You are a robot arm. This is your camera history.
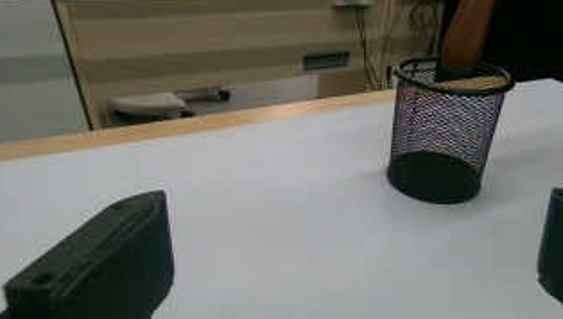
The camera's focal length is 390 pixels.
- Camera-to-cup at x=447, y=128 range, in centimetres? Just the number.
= 27.9
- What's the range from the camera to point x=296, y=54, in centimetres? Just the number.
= 154.2
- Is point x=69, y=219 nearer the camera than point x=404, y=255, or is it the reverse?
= point x=404, y=255
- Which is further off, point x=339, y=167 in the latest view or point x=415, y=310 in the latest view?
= point x=339, y=167 in the latest view
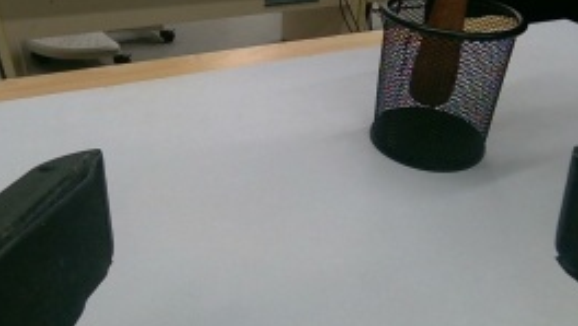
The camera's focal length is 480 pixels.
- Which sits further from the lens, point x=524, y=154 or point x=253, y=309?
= point x=524, y=154
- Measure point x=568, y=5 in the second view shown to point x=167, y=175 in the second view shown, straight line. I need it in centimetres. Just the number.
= 119.3
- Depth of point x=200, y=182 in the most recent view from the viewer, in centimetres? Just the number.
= 30.0
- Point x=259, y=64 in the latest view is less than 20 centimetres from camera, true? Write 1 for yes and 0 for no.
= 0
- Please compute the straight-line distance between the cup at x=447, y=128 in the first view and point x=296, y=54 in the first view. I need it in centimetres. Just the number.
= 132.1
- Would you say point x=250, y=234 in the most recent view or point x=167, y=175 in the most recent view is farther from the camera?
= point x=167, y=175 in the most recent view
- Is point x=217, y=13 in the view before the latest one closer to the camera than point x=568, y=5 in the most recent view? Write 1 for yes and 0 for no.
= 0
